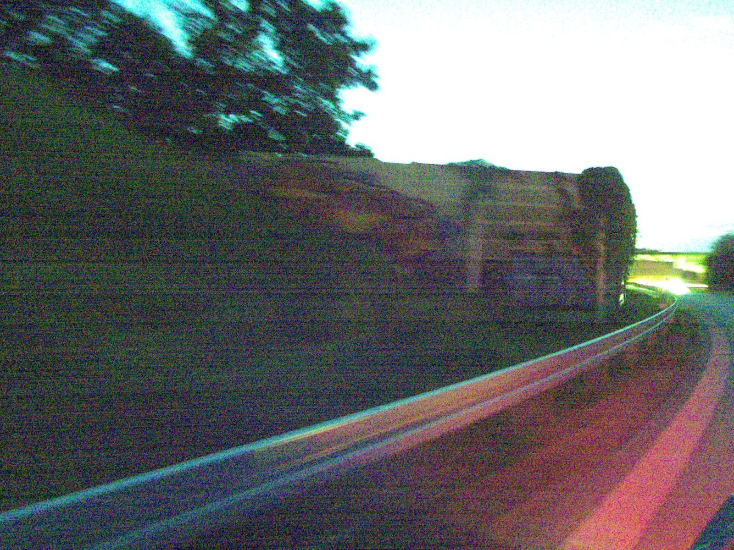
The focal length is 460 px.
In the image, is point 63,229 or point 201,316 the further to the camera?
point 63,229

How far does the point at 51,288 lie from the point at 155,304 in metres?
1.01

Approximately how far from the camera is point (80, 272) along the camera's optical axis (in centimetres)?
507

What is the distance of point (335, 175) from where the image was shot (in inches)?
465

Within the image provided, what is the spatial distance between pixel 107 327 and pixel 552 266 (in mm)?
11462

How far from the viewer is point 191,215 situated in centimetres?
797

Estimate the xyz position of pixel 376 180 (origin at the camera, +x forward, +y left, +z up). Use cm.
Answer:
(1200, -28, 241)

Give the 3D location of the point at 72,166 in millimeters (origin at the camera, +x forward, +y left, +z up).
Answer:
(7511, 4758, 1696)

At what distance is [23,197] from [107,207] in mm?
1076

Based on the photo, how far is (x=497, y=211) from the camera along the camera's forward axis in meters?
12.6

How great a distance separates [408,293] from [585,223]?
7.54 meters

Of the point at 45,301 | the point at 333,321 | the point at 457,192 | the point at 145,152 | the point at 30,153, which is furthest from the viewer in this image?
the point at 457,192

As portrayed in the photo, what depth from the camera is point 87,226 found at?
6.16 metres

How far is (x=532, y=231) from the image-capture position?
1283 cm

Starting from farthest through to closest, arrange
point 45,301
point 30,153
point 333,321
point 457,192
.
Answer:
point 457,192 → point 30,153 → point 333,321 → point 45,301

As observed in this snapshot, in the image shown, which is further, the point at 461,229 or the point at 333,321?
the point at 461,229

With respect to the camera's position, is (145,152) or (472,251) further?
(472,251)

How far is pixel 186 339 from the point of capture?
495 centimetres

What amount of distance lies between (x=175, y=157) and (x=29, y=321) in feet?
20.1

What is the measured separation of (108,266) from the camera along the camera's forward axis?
5314 mm

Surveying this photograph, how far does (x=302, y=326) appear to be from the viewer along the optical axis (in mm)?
5724

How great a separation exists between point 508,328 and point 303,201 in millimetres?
6120

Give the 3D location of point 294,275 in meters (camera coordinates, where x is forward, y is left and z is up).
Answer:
(7.51, 1.17, -0.01)
